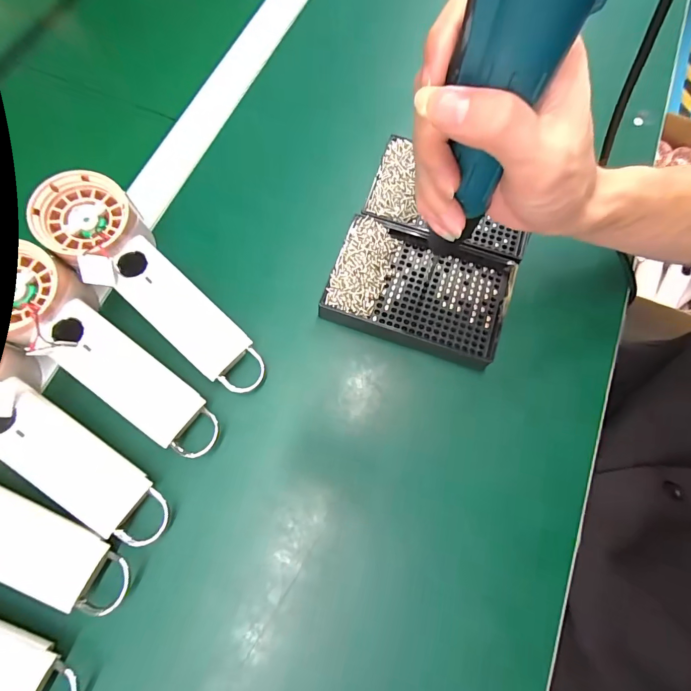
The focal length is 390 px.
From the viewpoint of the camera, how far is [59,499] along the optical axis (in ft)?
0.800

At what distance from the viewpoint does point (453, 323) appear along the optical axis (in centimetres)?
29.9

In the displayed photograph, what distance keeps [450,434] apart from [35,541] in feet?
0.922

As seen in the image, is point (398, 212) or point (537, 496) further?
point (398, 212)

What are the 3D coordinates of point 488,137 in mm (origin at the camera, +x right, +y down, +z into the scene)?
(56, -81, 152)

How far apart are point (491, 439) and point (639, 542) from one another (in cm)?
11.0

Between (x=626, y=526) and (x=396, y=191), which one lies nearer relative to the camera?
(x=626, y=526)

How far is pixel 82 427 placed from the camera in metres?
0.265

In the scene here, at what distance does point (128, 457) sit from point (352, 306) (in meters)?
0.192

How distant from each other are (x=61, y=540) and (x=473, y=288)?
1.084 ft

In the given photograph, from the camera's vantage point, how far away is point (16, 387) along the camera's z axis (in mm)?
253

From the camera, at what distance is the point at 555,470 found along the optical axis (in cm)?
27.6

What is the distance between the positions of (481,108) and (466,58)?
22mm

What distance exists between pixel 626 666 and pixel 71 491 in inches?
15.65

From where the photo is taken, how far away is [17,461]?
24.2cm

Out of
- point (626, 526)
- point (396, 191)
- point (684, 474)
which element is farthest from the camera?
point (396, 191)

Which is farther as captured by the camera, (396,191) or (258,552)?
(396,191)

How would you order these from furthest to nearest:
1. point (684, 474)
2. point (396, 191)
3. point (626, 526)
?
point (396, 191) > point (626, 526) > point (684, 474)

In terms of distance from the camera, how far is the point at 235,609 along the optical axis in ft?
0.825

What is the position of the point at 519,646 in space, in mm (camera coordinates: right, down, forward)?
(121, 209, 269)

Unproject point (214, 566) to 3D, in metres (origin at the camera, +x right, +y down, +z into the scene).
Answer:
(-0.088, 0.148, 0.260)

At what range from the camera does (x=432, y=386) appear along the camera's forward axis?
30.5 cm

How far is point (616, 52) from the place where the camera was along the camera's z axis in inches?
7.69
